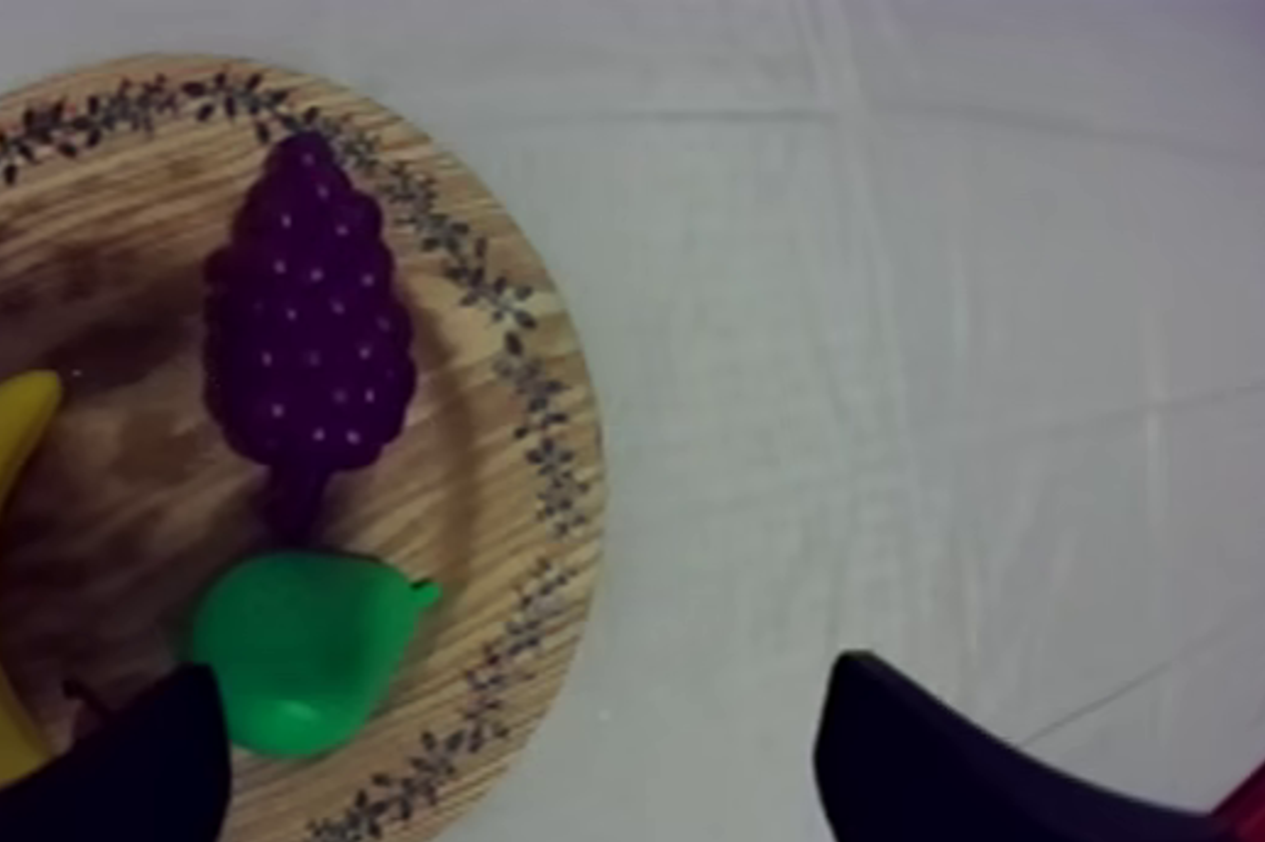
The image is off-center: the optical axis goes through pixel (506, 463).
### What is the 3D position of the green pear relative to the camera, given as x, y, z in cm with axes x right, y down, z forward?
(-6.8, 6.1, 30.7)

